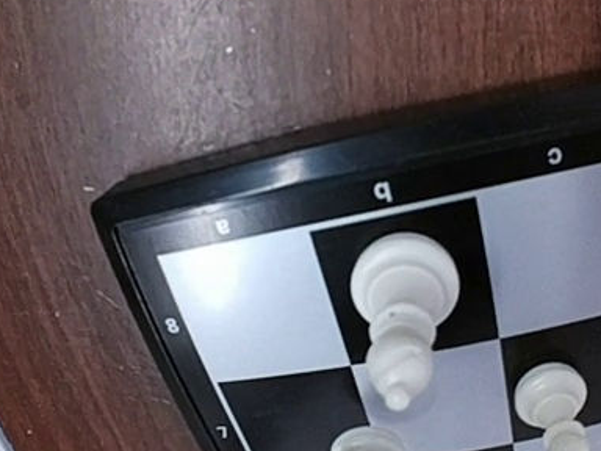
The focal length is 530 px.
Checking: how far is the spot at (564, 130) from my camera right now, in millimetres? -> 83 millimetres
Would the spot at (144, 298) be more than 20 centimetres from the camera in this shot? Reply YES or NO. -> NO
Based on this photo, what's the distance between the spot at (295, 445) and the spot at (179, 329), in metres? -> 0.040 metres
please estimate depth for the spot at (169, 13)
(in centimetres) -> 10.5 centimetres
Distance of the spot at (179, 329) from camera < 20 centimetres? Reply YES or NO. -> YES
